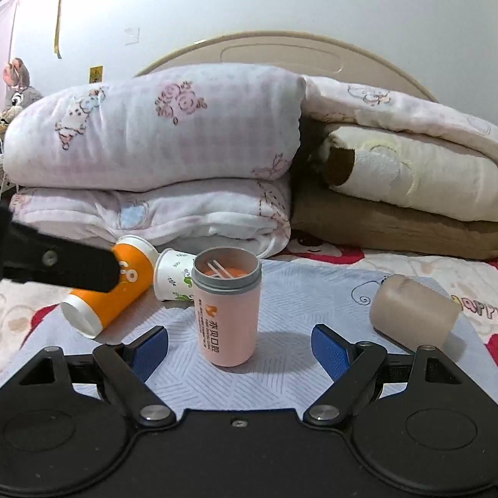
A pointer held at the orange COCO cup @ (90, 312) should indicate the pink cup @ (226, 303). Which way in the image does it aim horizontally, left or right? -> Right
Which way, right or left in the camera view, would the pink cup @ (226, 303) need to slide to close the horizontal gap with the orange COCO cup @ (90, 312)? -> Left
A card covers exactly one half of the image, right or left. Which half must it be if the part of the cloth @ (330, 101) is showing? -> Left
Before grasping, the arm should get the cloth @ (330, 101) into the image centre. Should the camera yaw left or right? -> Right
